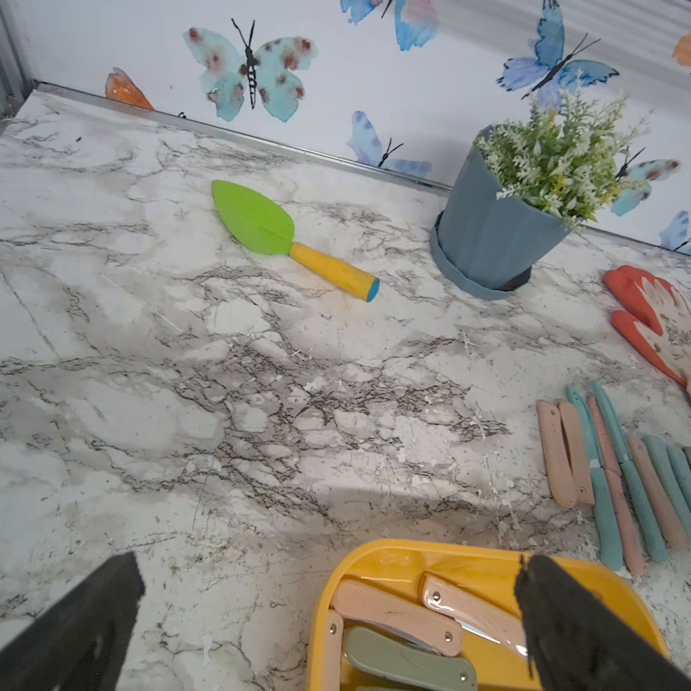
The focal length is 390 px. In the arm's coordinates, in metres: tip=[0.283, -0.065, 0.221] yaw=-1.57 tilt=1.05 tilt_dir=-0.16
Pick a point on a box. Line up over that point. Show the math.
Box: at (481, 554)
Where the gripper would land: (243, 599)
Offset right in the picture ≈ 0.149 m
Offset up in the picture ≈ 0.023 m
Picture right, in the arm's axes = (cos(yaw), sin(yaw)) = (cos(-1.57), sin(-1.57)) = (0.001, -1.000)
Picture up, in the arm's axes = (-sin(yaw), cos(yaw)) = (1.000, 0.001)
Move = offset right · picture right + offset up · picture up = 0.149 · (0.001, -1.000) + 0.023 · (1.000, 0.001) = (0.023, -0.149) m
Target = tip + move = (0.283, -0.065) + (0.023, -0.149) = (0.306, -0.214) m
Length of the move = √(0.023² + (-0.149)²) = 0.151 m
Lined up already (within 0.02 m)? 0.151 ≥ 0.02, so no
